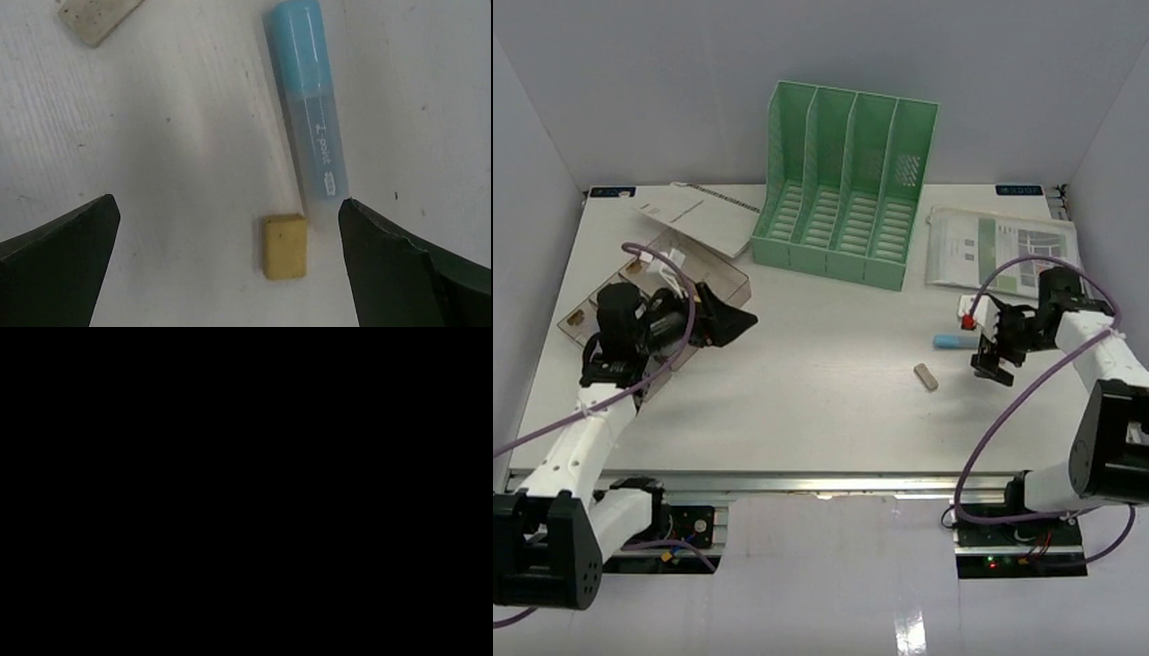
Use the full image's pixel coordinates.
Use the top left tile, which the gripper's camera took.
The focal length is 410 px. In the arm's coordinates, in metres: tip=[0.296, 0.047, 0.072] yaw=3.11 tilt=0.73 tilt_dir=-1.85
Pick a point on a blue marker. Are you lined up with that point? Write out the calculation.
Blue marker: at (308, 108)
Spot straight below the gripper: (206, 171)
Gap right in the image ≈ 0.048 m
Gap up in the image ≈ 0.033 m
Image right, in the arm's axes = (cos(yaw), sin(yaw)) = (cos(3.11), sin(3.11)) = (-1.000, 0.032)
Image up, in the arm's axes = (-sin(yaw), cos(yaw)) = (-0.032, -1.000)
Move = gap right * image right + gap up * image up = 0.048 * (-1.000, 0.032) + 0.033 * (-0.032, -1.000) = (-0.049, -0.031) m
Target = tip + move = (0.296, 0.047) + (-0.049, -0.031) = (0.247, 0.016) m
Distance to move = sqrt((-0.049)^2 + (-0.031)^2) = 0.058 m
Lined up (within 0.02 m)? 0.058 >= 0.02, so no
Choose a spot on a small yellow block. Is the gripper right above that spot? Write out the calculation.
Small yellow block: at (284, 244)
Spot straight below the gripper: (206, 171)
Gap right in the image ≈ 0.039 m
Gap up in the image ≈ -0.038 m
Image right, in the arm's axes = (cos(yaw), sin(yaw)) = (cos(3.11), sin(3.11)) = (-1.000, 0.032)
Image up, in the arm's axes = (-sin(yaw), cos(yaw)) = (-0.032, -1.000)
Move = gap right * image right + gap up * image up = 0.039 * (-1.000, 0.032) + (-0.038) * (-0.032, -1.000) = (-0.038, 0.039) m
Target = tip + move = (0.296, 0.047) + (-0.038, 0.039) = (0.258, 0.086) m
Distance to move = sqrt((-0.038)^2 + 0.039^2) = 0.054 m
Lined up (within 0.02 m)? 0.054 >= 0.02, so no
